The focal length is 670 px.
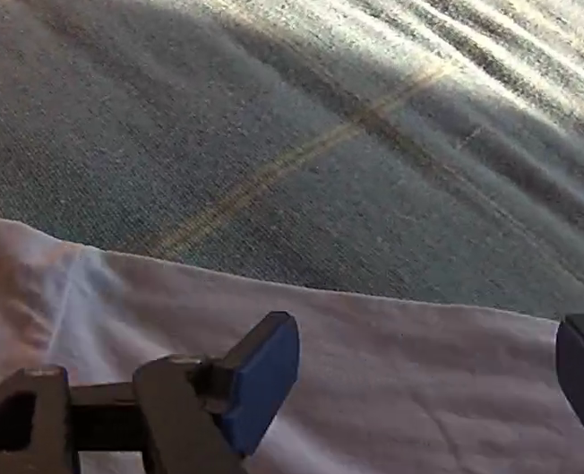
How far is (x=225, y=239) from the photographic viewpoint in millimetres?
221

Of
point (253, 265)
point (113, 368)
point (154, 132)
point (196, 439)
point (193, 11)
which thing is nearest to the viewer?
point (196, 439)

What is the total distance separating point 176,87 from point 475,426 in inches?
6.69

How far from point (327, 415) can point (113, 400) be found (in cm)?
10.4

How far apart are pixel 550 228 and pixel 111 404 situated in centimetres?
19.9

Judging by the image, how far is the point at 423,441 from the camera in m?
0.19

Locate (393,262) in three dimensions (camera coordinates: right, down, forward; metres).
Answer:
(0.034, 0.009, 0.224)

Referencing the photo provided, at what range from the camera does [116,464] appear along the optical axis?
0.530ft

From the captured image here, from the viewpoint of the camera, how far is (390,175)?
24.9 centimetres

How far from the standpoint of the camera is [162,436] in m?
0.08

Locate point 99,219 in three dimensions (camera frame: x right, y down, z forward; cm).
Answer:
(-6.5, -0.5, 21.8)

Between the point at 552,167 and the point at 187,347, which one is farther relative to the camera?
the point at 552,167

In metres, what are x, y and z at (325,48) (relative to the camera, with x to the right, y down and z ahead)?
(0.014, -0.084, 0.292)

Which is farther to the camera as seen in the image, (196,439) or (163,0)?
(163,0)

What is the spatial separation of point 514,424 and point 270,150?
0.13m

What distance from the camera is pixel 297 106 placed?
0.871 ft

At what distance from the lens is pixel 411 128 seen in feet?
0.88

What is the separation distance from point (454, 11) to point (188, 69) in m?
0.15

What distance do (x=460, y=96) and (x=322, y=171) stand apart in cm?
8.8

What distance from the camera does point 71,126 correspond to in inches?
9.49

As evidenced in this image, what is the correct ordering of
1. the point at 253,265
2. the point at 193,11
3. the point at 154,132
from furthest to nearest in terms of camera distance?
the point at 193,11 → the point at 154,132 → the point at 253,265

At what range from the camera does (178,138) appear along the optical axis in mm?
245

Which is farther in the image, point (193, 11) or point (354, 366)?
point (193, 11)
